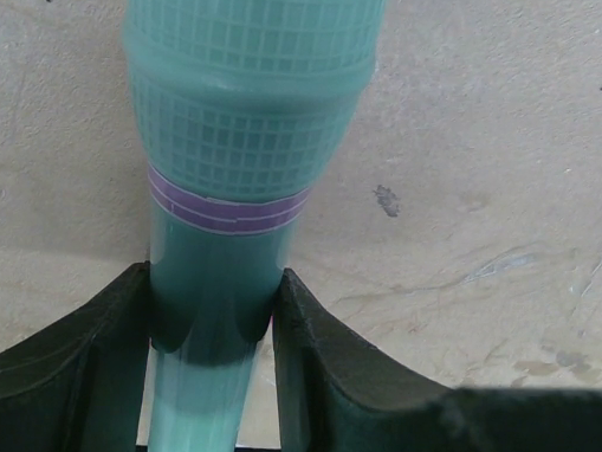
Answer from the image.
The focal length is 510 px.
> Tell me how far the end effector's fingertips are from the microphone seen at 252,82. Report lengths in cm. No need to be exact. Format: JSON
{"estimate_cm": 8}
